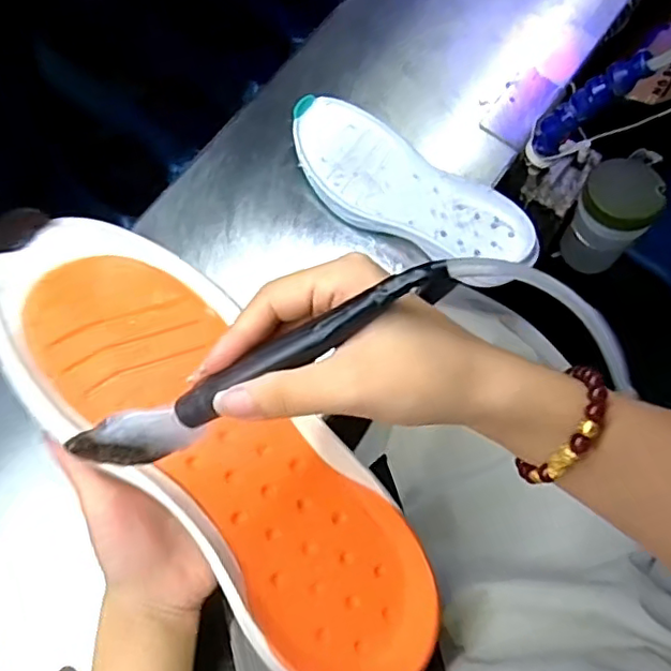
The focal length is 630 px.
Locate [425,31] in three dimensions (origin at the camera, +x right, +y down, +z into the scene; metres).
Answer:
(0.084, -0.286, 0.567)

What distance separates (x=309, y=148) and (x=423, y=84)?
13.3 cm

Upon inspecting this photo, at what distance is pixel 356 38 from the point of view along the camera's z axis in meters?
0.569

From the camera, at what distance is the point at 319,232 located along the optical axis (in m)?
0.519

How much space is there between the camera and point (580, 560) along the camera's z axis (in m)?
0.388

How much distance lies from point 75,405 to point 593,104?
0.406 metres

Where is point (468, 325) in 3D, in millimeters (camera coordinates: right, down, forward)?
(116, -9, 540)

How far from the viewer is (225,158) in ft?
1.728

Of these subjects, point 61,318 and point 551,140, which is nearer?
point 61,318

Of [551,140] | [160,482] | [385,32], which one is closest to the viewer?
[160,482]

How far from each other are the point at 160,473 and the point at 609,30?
54.7 cm

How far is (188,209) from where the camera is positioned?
52.5cm

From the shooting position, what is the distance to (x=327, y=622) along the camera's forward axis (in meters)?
0.347

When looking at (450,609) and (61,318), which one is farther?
(450,609)

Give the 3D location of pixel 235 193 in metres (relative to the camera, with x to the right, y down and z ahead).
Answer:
(-0.083, -0.119, 0.521)

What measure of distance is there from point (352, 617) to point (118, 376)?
0.182 m

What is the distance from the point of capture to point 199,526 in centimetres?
32.8

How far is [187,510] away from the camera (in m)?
0.330

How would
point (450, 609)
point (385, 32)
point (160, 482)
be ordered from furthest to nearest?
point (385, 32), point (450, 609), point (160, 482)

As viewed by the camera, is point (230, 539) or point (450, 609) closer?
point (230, 539)

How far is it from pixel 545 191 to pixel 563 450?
0.392 m

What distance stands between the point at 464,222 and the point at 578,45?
224 mm

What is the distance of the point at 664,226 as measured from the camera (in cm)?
97.2
